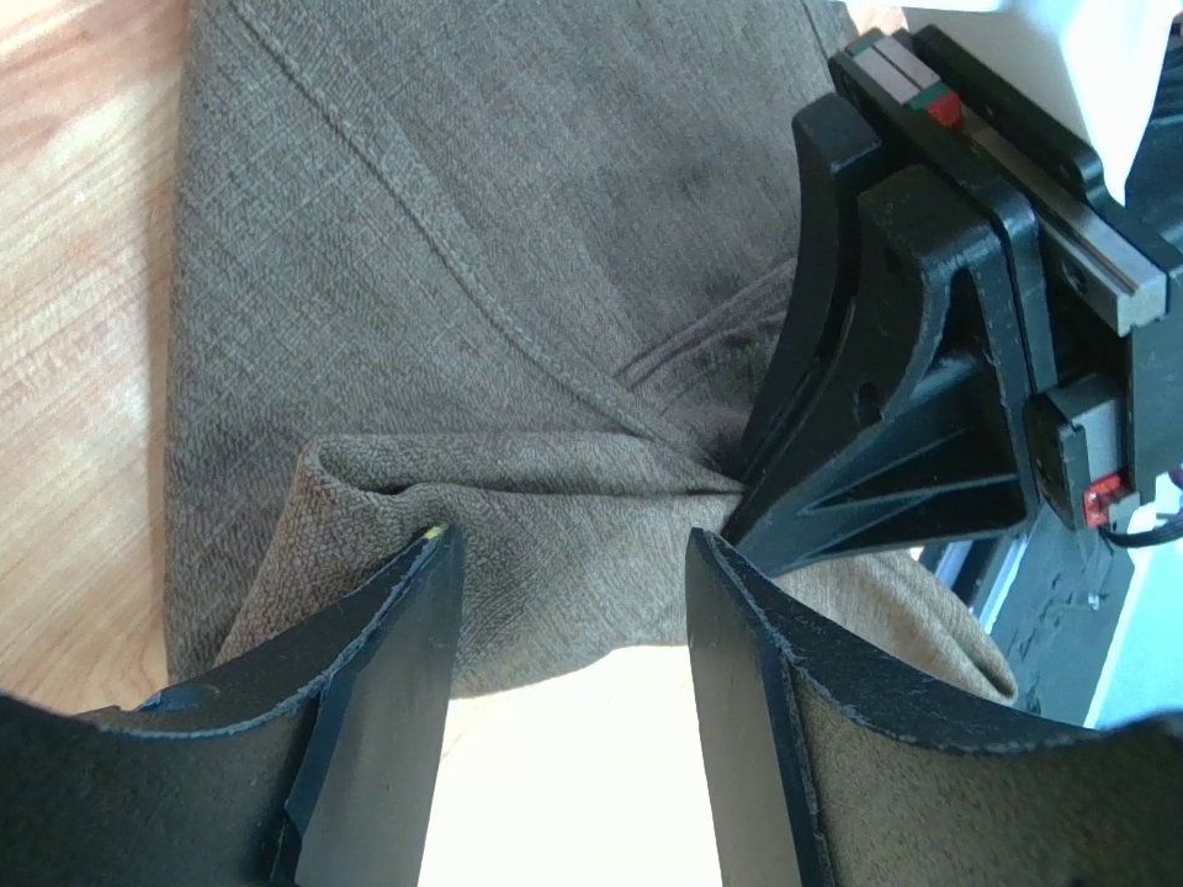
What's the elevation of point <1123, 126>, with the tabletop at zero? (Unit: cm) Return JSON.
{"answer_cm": 11.7}

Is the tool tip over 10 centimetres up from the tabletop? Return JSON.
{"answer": false}

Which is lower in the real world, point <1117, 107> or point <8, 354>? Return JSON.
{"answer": "point <8, 354>"}

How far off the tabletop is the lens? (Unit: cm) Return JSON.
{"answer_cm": 16.4}

